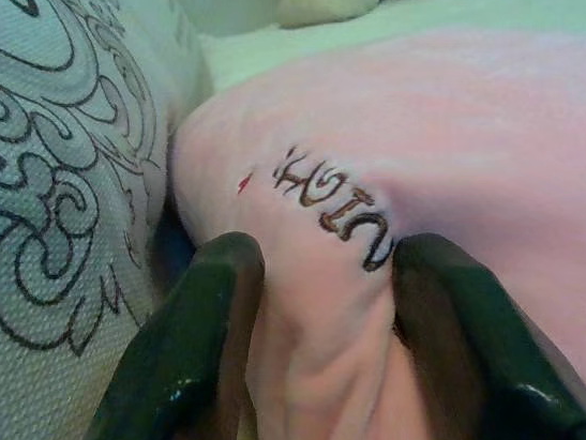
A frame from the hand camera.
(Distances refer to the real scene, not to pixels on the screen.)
### I'm wondering how far pixel x=348, y=130 is from pixel x=334, y=282.
Approximately 5.2 cm.

### Give me the range from the camera to pixel x=405, y=346.
Pixel x=405, y=346 sits about 9.2 cm away.

### Work out whether pixel x=279, y=362 or pixel x=348, y=130 is the more distant one.
Pixel x=348, y=130 is further away.

